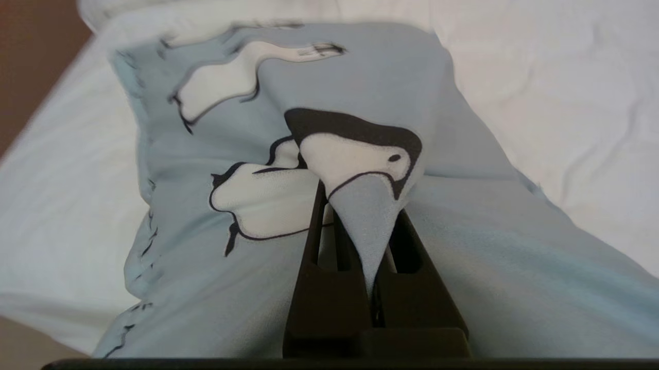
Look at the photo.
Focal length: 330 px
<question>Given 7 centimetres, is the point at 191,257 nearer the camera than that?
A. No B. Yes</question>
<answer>A</answer>
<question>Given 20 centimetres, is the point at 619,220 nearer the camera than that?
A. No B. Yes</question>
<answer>A</answer>
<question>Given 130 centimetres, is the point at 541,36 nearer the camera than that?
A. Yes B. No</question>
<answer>A</answer>
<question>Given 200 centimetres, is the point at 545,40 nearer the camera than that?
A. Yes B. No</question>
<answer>A</answer>
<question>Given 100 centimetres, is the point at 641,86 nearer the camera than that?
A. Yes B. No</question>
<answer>A</answer>
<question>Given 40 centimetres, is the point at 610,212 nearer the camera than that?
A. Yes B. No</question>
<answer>B</answer>
